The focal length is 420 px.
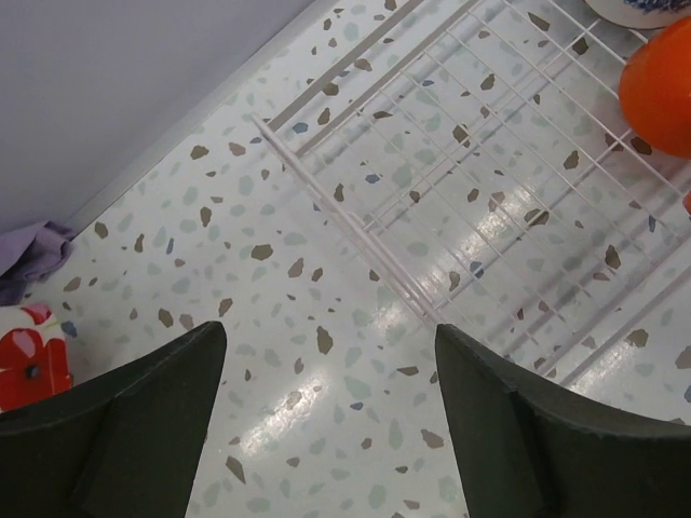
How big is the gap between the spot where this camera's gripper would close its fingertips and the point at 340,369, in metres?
0.235

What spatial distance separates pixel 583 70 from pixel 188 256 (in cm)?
41.5

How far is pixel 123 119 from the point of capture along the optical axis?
39.9cm

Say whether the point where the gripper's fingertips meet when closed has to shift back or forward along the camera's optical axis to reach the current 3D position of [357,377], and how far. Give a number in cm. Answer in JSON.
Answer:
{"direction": "forward", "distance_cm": 22.1}

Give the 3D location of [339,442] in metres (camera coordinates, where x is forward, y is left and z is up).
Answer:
(0.361, 0.011, -0.156)

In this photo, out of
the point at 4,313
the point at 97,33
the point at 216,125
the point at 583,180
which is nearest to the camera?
the point at 4,313

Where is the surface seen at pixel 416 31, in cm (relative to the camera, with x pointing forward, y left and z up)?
(41.9, -6.4, 23.2)

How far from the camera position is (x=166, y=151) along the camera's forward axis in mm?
434

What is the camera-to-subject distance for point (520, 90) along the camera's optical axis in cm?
39.4

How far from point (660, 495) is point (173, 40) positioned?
0.440 meters

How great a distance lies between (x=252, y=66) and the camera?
43.8cm

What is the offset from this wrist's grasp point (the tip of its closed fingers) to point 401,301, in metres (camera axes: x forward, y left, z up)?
(0.227, -0.051, -0.010)

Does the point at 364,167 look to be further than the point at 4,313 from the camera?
Yes

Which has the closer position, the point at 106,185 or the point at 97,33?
the point at 97,33

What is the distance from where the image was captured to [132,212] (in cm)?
42.7

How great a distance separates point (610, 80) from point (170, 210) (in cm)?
43.9

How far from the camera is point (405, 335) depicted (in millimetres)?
370

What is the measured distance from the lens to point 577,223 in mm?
366

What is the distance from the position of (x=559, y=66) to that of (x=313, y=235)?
28.2cm

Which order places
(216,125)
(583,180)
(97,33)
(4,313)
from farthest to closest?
(216,125)
(583,180)
(97,33)
(4,313)

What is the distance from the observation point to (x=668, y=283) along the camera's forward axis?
0.349m

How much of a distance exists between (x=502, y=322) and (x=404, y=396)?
106 millimetres

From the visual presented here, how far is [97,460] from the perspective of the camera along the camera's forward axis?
0.073 m

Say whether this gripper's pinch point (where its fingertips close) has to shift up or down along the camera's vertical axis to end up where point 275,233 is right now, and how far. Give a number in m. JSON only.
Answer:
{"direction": "up", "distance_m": 0.052}

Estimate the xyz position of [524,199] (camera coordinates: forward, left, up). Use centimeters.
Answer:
(37.6, -15.4, 5.7)

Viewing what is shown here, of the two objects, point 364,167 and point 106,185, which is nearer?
point 364,167

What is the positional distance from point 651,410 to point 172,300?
16.84 inches
